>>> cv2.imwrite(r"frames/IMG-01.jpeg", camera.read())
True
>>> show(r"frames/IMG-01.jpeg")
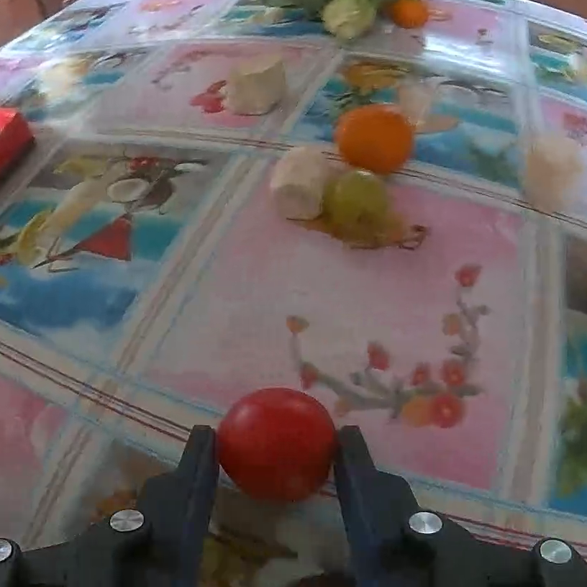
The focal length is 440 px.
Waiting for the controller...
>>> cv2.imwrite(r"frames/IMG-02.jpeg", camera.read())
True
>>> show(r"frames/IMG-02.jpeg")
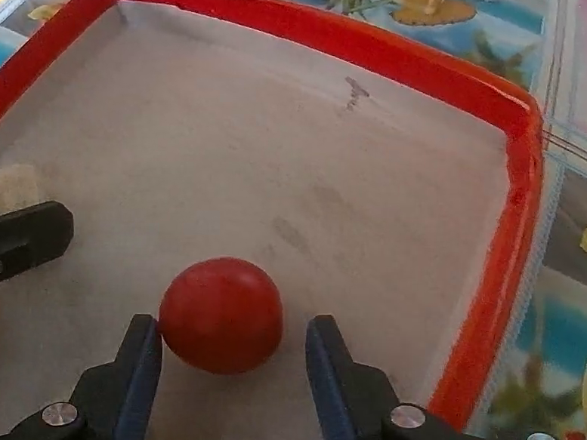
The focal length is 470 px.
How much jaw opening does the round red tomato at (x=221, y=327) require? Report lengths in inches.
1.3 in

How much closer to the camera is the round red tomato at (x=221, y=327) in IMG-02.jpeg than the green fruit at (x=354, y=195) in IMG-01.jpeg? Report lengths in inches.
2.1 in

